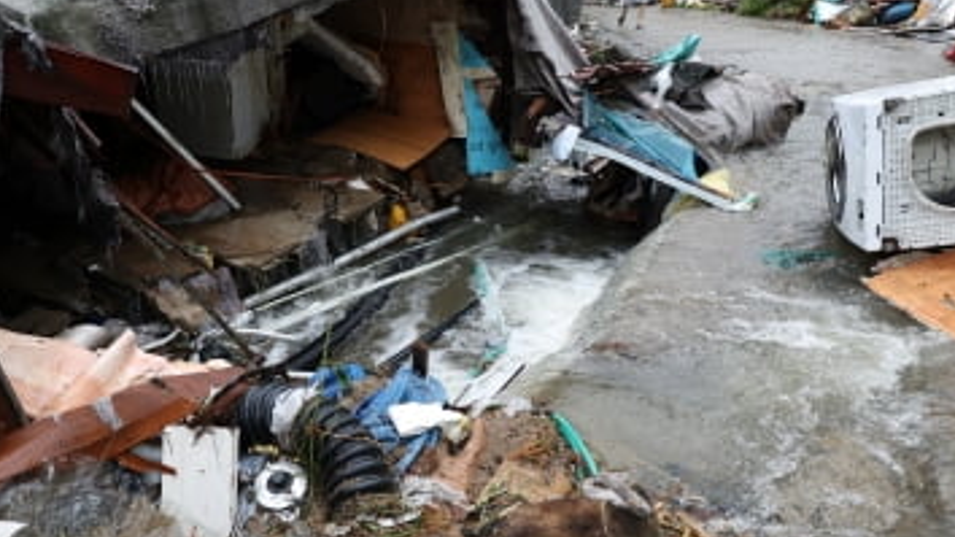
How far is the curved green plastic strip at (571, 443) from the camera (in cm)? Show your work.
Edges: (557, 412), (593, 477)
Actual size ≈ 34.3 cm
Size in pixels = √((593 − 557)² + (477 − 412)²) = 74 px
Focal length ≈ 760 px
Depth = focal length × actual size / size in pixels = 760 × 34.3 / 74 = 352.3 cm
